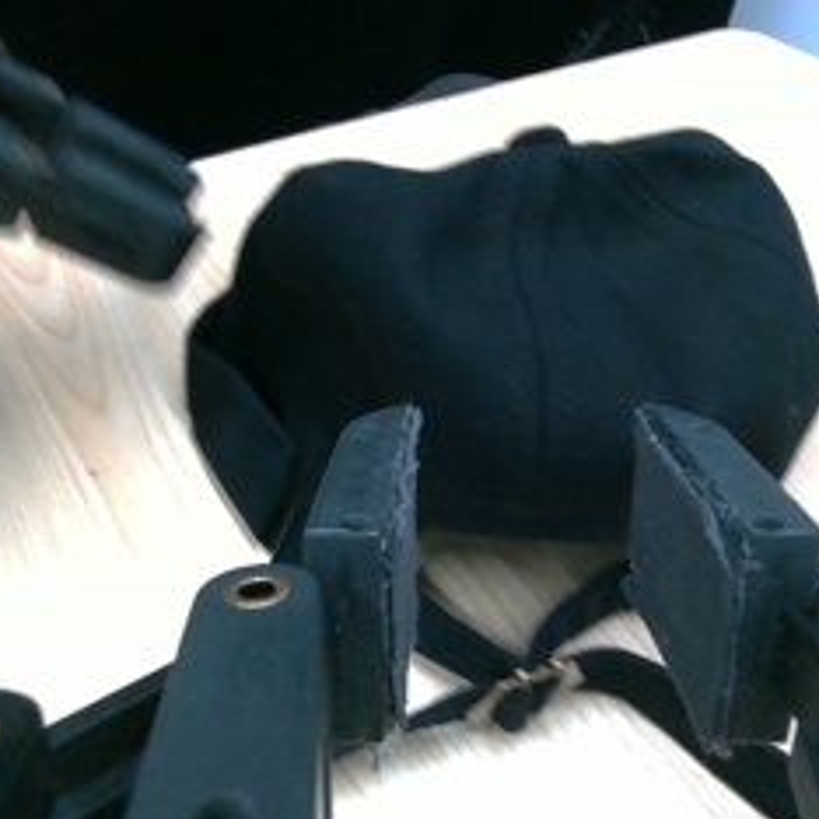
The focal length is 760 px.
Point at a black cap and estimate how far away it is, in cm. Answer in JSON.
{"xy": [540, 288], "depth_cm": 17.0}
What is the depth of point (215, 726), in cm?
5.4
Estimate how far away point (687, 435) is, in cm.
9.1
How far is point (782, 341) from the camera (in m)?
0.18
